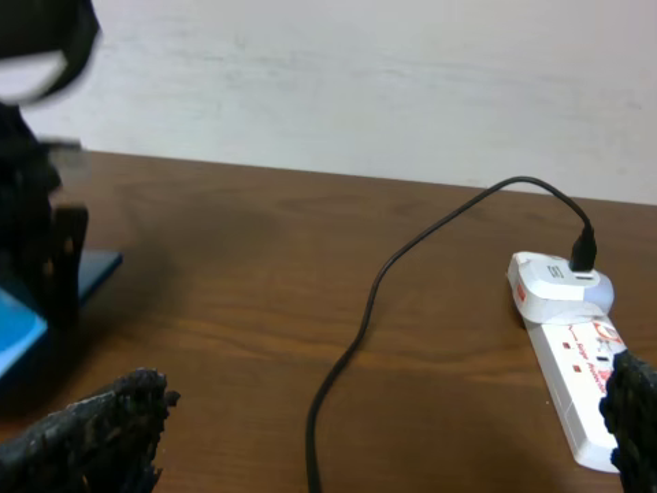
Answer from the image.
Q: From the gripper, is the black plug toward the right or left edge of the image?
(A) right (B) left
A: A
Q: As seen in the frame, on which horizontal side of the power strip are the fingertips?
(A) right (B) left
A: B
